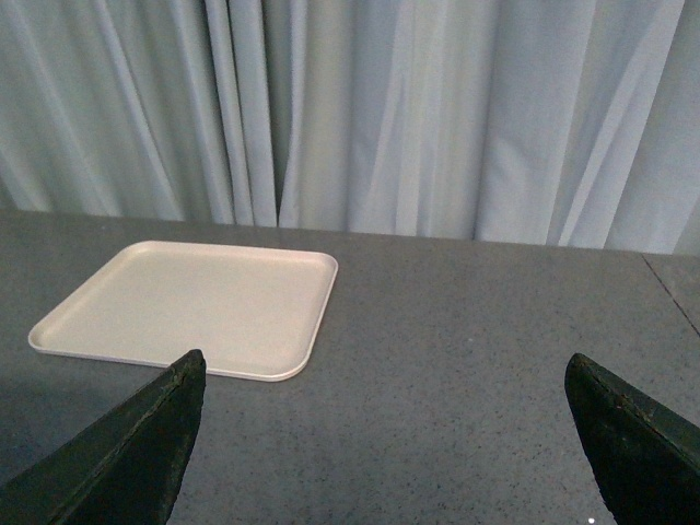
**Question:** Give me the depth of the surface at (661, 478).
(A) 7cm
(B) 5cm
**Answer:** (A) 7cm

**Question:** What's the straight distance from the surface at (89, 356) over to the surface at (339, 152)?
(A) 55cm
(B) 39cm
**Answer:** (B) 39cm

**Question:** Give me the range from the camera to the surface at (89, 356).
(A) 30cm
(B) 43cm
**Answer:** (B) 43cm

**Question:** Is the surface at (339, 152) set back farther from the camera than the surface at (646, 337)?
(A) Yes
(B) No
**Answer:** (A) Yes

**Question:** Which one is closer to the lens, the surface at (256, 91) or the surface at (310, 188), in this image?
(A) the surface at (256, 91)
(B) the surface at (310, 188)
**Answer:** (A) the surface at (256, 91)

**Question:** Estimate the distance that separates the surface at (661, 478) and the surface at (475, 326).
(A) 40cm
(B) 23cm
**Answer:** (A) 40cm

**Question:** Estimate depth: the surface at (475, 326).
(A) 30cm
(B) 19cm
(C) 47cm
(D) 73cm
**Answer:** (C) 47cm

